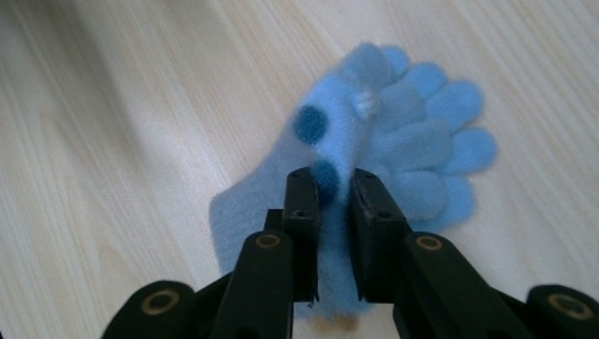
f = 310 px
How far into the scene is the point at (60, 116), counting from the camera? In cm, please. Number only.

17

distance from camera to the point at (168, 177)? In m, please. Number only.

0.16

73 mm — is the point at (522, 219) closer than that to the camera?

no

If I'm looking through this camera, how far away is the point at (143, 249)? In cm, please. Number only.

16

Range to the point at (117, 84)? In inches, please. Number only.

7

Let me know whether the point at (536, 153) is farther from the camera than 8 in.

no

